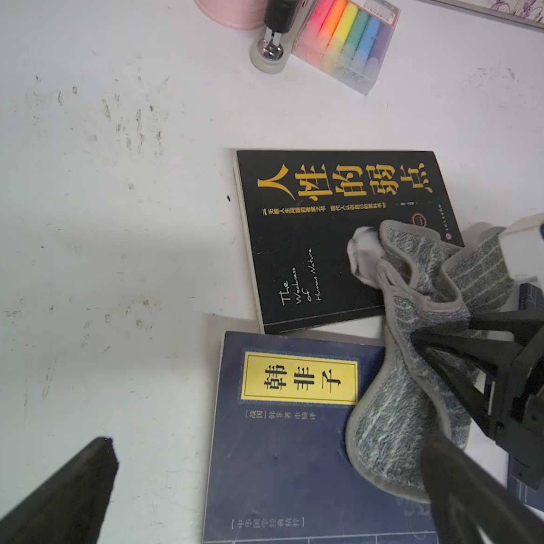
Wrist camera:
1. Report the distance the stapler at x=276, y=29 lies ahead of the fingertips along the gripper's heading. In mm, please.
Still 298 mm.
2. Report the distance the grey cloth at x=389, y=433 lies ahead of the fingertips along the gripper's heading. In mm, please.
Still 97 mm.
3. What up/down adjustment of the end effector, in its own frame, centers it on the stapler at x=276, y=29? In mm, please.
The up/down move of the end effector in its own frame that lines it up with the stapler at x=276, y=29 is 149 mm up.
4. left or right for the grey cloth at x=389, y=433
Pretty sure it's right.
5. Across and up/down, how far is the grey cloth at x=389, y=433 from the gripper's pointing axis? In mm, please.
Move the gripper 90 mm right and 119 mm down.
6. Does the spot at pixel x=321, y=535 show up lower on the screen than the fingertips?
Yes.
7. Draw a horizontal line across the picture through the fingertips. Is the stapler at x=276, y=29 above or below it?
In the picture, the stapler at x=276, y=29 is above the fingertips.
